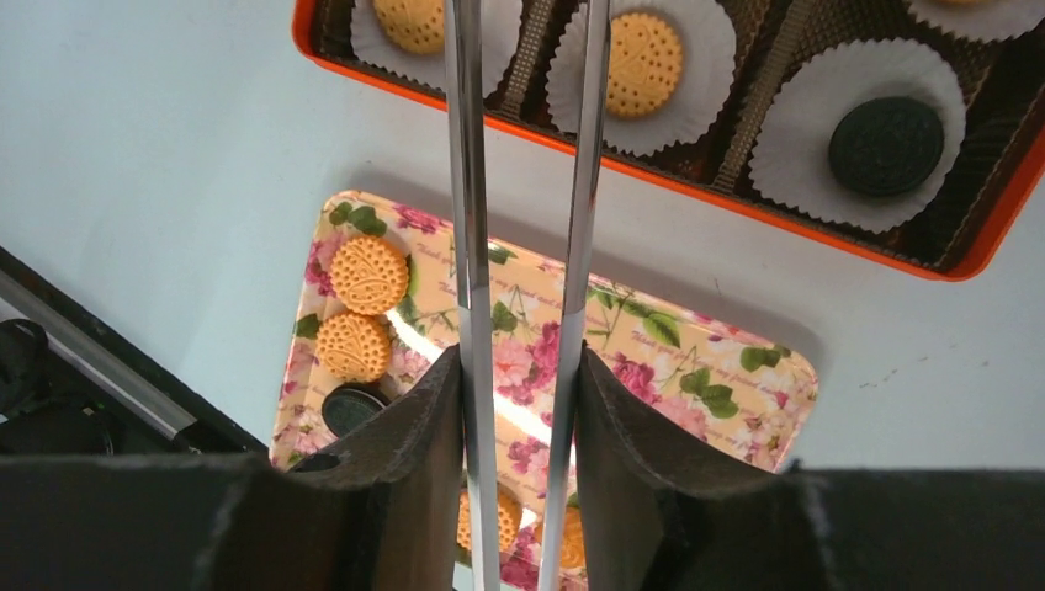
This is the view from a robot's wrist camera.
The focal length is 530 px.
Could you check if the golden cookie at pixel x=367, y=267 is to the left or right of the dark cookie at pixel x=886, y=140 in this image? left
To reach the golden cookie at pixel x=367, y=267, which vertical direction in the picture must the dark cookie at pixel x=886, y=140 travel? down
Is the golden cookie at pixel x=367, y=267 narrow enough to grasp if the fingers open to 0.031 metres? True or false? false
